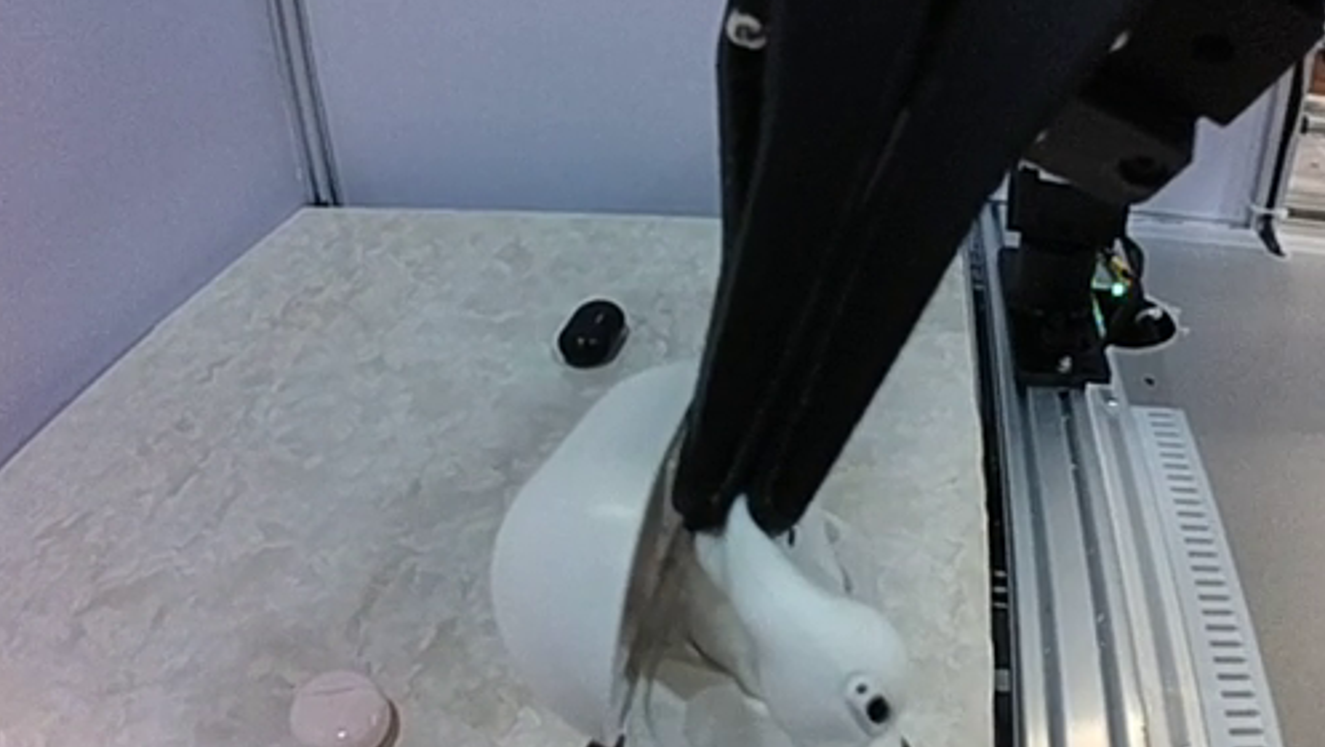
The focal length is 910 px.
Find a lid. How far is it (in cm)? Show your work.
Pixel: (585, 545)
Endpoints: (501, 527), (671, 559)
Span in pixels = √((671 - 501)² + (559 - 527)²) = 173 px
Real span ≈ 1.4 cm
Distance from the camera = focal length × real span / span in pixels = 910 × 1.4 / 173 = 7.4 cm
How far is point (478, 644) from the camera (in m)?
0.42
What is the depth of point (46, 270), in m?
0.59
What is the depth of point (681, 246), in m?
0.81
